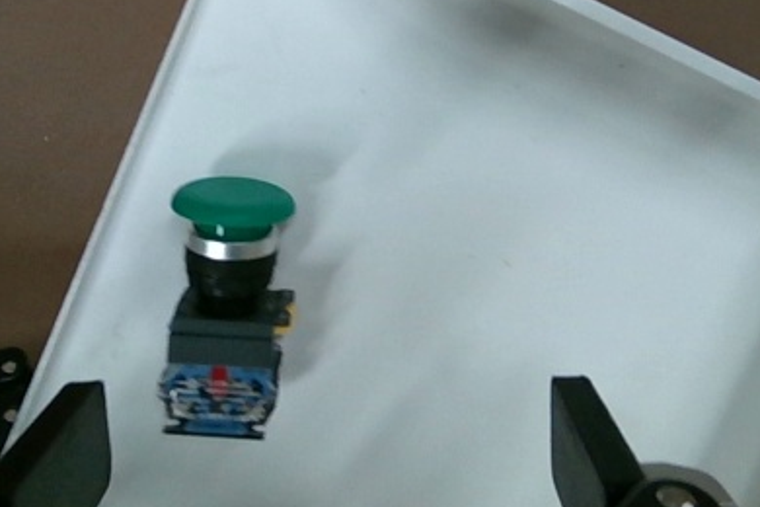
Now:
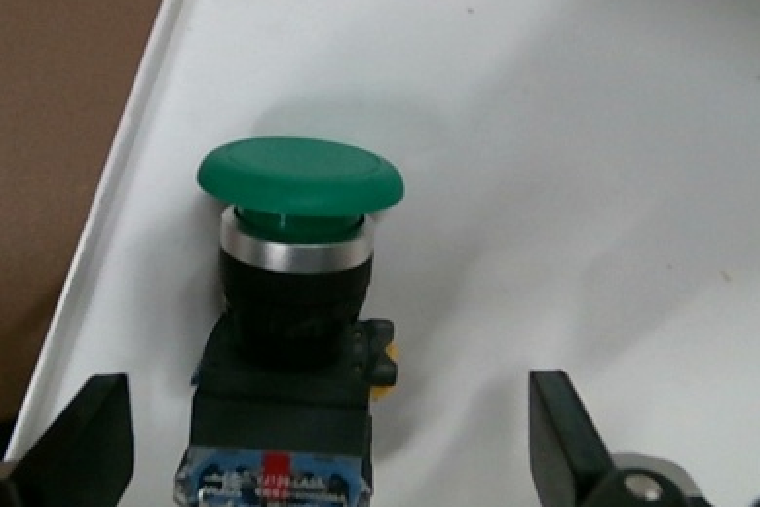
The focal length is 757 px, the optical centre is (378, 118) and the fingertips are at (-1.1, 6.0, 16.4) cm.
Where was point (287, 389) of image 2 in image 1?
[226, 330]
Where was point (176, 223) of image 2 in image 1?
[161, 219]
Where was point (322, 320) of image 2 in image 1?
[246, 287]
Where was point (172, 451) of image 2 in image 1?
[156, 366]
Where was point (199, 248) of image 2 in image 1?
[175, 237]
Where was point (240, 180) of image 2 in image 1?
[194, 206]
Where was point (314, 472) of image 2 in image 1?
[241, 378]
